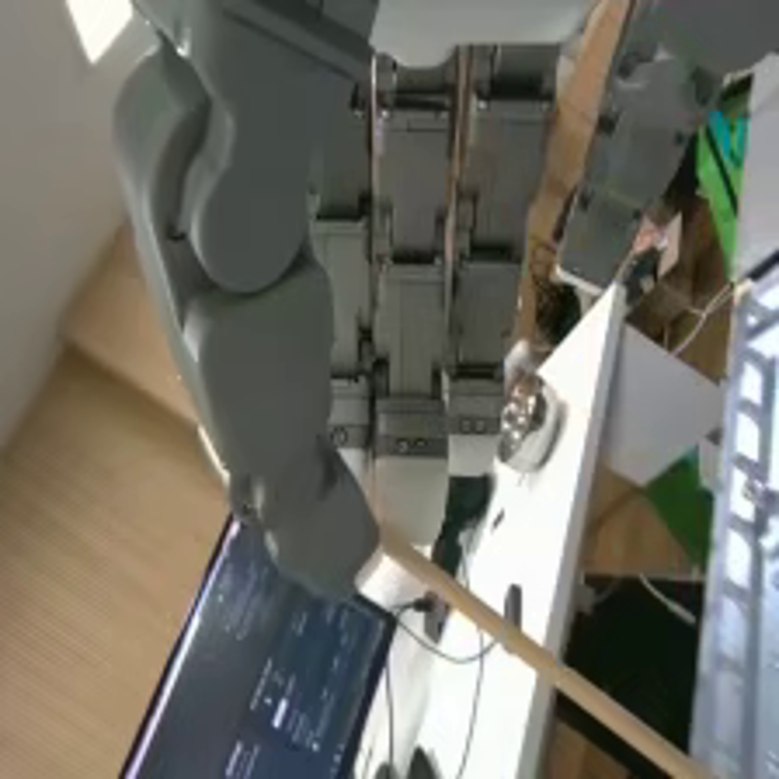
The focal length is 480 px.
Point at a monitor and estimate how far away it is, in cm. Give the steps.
Position in the image: (262, 662)
Edge pixels: (176, 648), (362, 727)
Size in the image = sqrt((362 - 176)^2 + (727 - 648)^2) = 202 px
Real size: about 32.3 cm
Depth = focal length * real size / size in the image = 480 * 32.3 / 202 = 76.8 cm
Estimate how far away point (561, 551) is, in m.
0.528
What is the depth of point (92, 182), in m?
2.338
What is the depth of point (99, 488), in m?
2.379
